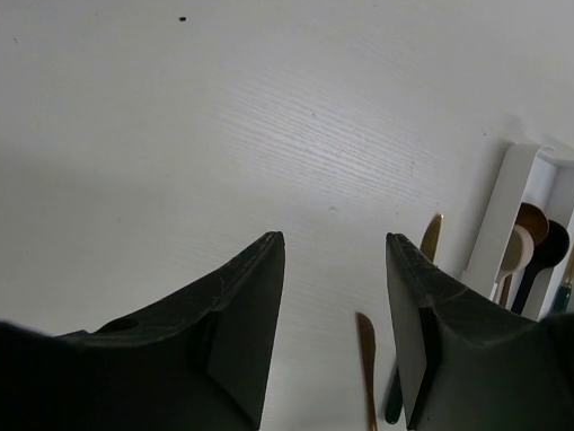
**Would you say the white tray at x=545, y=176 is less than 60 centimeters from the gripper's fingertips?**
Yes

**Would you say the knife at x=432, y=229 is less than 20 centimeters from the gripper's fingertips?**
No

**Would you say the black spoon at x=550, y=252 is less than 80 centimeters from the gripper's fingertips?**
Yes

